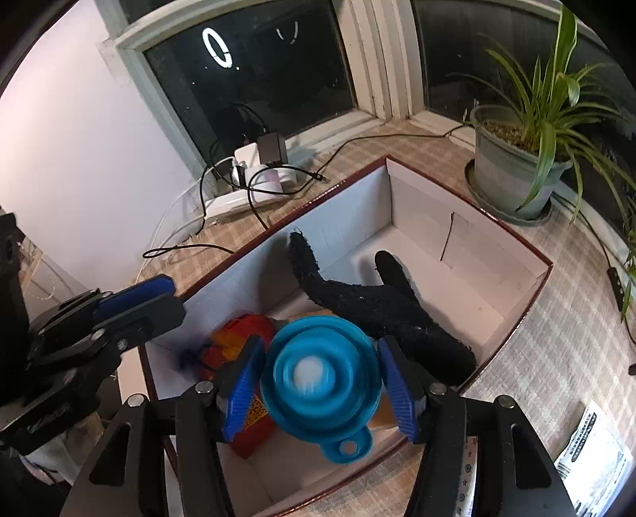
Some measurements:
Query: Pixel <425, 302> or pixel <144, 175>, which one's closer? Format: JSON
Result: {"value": "pixel <425, 302>"}
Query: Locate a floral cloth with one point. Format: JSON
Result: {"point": null}
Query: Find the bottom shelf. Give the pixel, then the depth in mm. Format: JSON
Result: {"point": null, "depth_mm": null}
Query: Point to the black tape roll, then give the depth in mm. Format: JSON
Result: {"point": null, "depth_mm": null}
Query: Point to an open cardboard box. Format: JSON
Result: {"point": [457, 255]}
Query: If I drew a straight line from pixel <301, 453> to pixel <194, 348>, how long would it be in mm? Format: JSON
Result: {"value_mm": 153}
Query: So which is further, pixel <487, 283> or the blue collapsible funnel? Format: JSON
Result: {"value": "pixel <487, 283>"}
